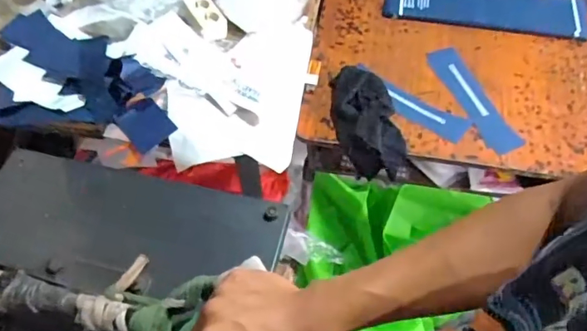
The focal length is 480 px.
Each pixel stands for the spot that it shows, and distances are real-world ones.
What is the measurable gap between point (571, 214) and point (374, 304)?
6.70 inches

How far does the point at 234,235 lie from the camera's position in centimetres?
62.5

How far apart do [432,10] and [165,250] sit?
737 millimetres

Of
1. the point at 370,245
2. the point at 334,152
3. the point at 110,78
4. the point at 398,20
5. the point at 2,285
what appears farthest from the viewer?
the point at 370,245

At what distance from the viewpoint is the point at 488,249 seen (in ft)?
1.353

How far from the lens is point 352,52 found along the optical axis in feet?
3.206

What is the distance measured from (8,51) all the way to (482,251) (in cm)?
94.7

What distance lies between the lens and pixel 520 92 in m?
0.906

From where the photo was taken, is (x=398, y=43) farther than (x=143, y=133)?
Yes

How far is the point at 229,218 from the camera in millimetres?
624

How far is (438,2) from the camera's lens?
0.993 meters

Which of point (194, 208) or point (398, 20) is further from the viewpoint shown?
point (398, 20)

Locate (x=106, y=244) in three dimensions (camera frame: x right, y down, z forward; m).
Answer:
(-0.231, 0.098, 0.593)

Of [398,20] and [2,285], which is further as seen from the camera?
[398,20]

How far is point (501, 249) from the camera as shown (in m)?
0.407

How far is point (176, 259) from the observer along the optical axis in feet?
2.007

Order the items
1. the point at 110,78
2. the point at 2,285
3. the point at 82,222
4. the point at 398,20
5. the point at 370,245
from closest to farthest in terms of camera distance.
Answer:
the point at 2,285 → the point at 82,222 → the point at 110,78 → the point at 398,20 → the point at 370,245

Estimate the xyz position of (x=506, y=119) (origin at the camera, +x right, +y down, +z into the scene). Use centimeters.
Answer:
(39.2, -8.5, 88.0)

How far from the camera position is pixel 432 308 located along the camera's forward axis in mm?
420

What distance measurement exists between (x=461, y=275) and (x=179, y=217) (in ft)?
1.171

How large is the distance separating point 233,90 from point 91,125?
25.7cm

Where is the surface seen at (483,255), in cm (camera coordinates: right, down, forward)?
(16.3, 7.7, 41.1)

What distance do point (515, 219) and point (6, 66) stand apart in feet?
2.985
